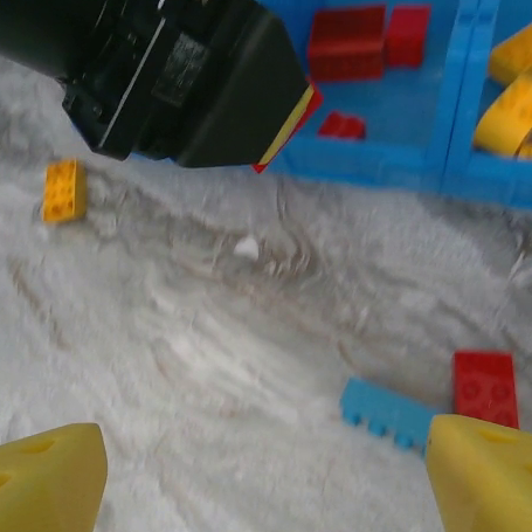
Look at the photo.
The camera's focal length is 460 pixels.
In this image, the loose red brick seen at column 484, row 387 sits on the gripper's right.
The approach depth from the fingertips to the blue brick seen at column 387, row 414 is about 126 mm.
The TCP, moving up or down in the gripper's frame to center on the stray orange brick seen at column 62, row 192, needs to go 40 mm down.
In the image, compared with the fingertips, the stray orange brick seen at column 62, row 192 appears higher.
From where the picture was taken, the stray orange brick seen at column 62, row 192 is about 407 mm away.
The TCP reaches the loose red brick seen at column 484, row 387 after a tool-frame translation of 128 mm right, 101 mm down and 136 mm forward.
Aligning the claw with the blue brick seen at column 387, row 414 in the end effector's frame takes 71 mm right and 111 mm down.
